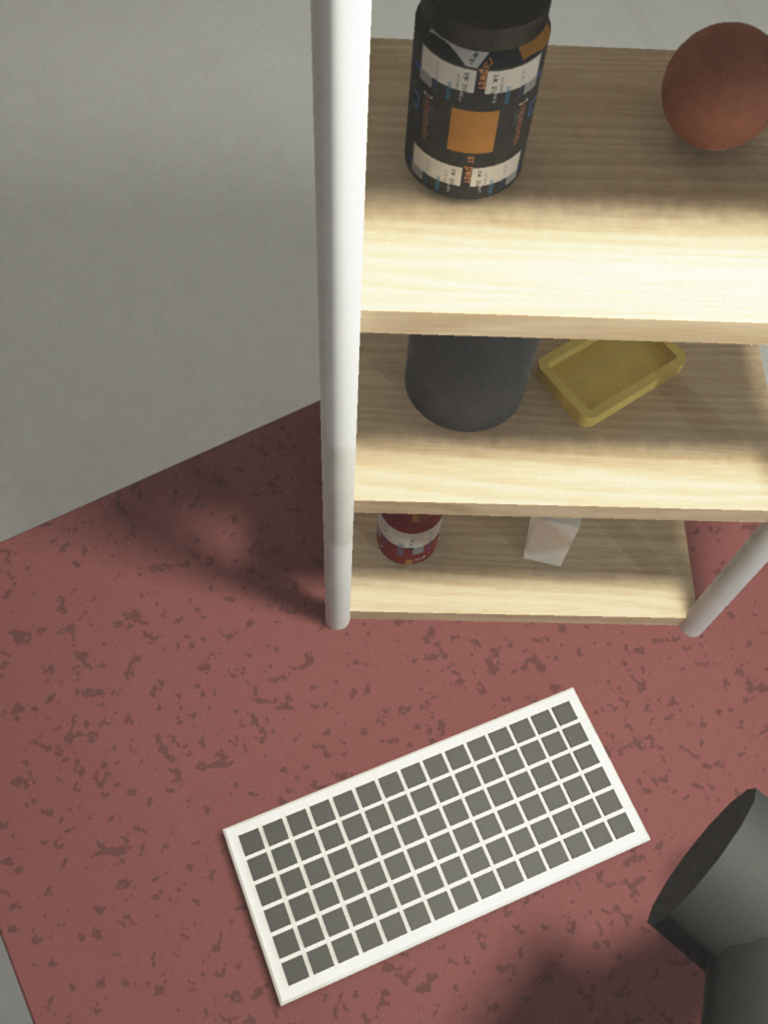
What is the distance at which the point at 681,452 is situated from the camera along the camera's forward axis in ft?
2.28

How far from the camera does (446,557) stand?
2.856ft

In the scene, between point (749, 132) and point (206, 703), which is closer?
point (749, 132)

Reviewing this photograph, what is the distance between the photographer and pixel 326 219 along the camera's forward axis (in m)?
0.42

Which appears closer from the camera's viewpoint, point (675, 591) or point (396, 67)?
point (396, 67)

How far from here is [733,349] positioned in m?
0.74

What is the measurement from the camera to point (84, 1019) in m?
0.71

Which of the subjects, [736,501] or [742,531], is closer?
[736,501]

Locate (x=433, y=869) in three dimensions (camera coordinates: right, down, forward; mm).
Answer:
(37, 267, 753)

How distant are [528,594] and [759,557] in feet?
0.67

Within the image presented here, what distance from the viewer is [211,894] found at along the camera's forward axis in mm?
754

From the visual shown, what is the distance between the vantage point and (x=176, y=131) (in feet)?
6.98

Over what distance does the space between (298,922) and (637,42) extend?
7.214ft

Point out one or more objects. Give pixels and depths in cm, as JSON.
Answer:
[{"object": "keyboard", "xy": [429, 842], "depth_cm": 76.5}, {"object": "ball", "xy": [718, 86], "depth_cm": 50.3}]

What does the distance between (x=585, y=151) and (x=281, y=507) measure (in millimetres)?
454

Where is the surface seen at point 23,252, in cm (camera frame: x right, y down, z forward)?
(-70.2, -50.5, 196.0)

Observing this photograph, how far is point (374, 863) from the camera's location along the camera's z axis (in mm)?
753

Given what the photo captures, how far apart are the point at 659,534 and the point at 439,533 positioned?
0.20 metres
